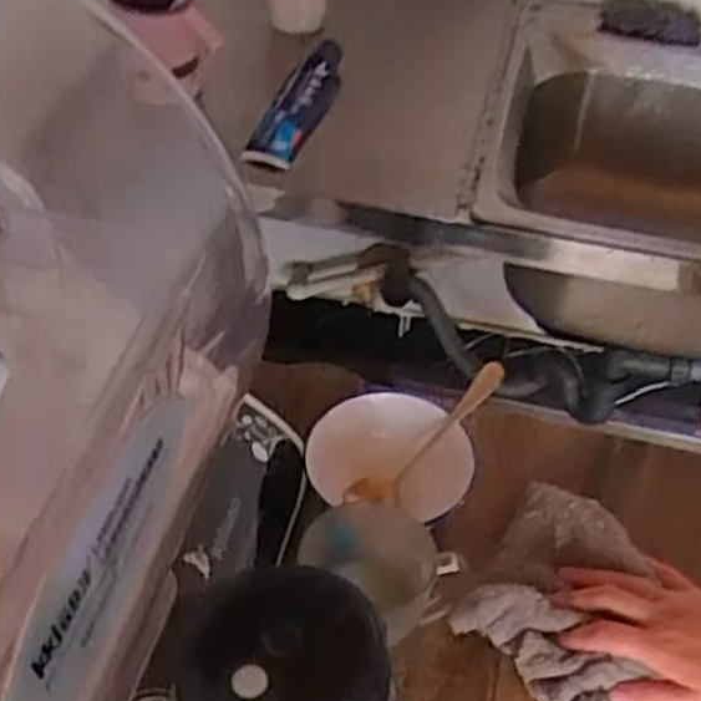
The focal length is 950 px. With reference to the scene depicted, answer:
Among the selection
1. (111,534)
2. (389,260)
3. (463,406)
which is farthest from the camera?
(389,260)

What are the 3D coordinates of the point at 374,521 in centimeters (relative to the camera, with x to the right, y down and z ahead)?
(1.5, 10.5, 57.4)

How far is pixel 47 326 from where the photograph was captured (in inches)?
24.38

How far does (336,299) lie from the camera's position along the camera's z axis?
5.436ft

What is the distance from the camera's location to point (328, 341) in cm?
167.9

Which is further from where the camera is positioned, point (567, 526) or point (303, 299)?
point (303, 299)

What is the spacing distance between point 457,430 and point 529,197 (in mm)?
587

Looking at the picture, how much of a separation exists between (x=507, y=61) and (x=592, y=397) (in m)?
0.463

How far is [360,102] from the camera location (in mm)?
1051

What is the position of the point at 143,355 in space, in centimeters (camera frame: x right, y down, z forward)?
(-10.9, 0.4, 50.7)

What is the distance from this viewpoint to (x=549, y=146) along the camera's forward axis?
45.93 inches

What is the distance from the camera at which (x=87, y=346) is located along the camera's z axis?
0.622 meters

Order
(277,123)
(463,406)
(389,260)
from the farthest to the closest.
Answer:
(389,260) → (277,123) → (463,406)

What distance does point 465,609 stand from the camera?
599 mm

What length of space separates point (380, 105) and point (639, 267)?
0.341m

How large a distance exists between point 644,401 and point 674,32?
2.116 ft

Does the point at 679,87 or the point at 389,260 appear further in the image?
the point at 389,260

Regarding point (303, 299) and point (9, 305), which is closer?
point (9, 305)

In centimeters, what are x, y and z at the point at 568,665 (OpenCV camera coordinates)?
(14.3, 20.7, 59.8)

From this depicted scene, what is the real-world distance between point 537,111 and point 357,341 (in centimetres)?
65.1

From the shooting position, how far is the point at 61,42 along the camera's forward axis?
3.188 feet

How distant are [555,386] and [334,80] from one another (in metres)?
0.584

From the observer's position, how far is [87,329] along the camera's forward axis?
2.033 ft
